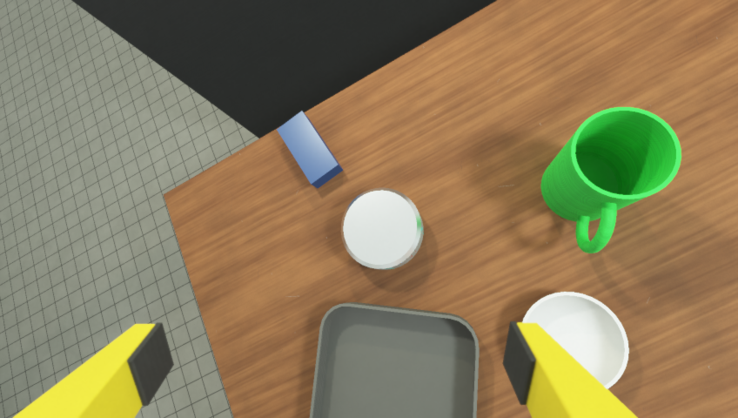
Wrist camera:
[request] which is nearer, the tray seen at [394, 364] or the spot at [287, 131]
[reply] The tray seen at [394, 364]
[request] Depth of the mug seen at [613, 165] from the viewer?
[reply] About 357 mm
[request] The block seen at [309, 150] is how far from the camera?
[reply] About 426 mm
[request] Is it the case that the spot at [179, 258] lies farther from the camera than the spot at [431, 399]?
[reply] Yes
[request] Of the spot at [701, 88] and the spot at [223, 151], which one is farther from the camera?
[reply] The spot at [223, 151]
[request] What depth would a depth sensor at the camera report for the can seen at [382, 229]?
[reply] About 373 mm
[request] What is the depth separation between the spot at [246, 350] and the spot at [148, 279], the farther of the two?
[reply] About 804 mm
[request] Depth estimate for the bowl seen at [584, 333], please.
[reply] About 342 mm
